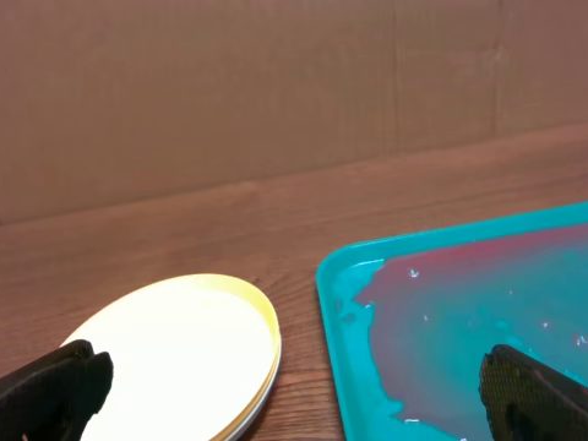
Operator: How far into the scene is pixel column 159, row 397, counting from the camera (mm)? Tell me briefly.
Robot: The depth is 291 millimetres.
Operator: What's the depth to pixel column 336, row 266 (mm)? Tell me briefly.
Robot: Looks like 380 millimetres.
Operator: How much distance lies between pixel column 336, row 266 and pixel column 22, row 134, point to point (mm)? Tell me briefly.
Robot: Best guess: 518 millimetres.
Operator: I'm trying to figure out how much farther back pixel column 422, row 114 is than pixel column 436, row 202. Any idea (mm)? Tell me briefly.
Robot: My estimate is 124 millimetres.
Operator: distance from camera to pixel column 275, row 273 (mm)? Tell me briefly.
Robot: The depth is 403 millimetres.
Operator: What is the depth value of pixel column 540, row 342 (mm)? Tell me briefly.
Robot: Around 277 millimetres.
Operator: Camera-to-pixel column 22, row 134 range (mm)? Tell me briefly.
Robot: Approximately 584 millimetres.
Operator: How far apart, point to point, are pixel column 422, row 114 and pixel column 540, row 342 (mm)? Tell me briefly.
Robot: I'd say 399 millimetres.
